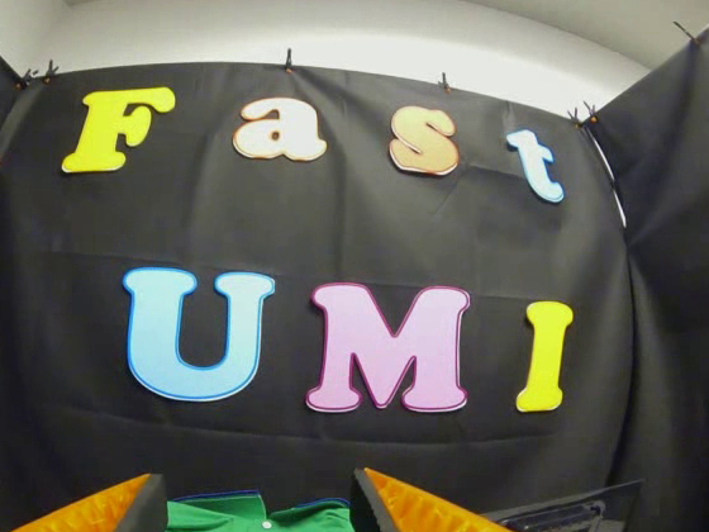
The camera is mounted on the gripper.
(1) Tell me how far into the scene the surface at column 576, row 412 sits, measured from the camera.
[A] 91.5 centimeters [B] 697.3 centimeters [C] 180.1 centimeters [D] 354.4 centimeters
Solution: [A]
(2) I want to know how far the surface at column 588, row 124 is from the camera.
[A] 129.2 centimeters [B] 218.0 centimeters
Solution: [A]
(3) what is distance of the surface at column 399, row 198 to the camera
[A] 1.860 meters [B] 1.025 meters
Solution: [B]
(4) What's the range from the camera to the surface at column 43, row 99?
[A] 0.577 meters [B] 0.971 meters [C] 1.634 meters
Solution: [B]
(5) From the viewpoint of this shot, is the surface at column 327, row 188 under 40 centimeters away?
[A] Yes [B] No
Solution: [B]
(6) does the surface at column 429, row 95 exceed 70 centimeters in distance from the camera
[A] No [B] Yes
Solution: [B]
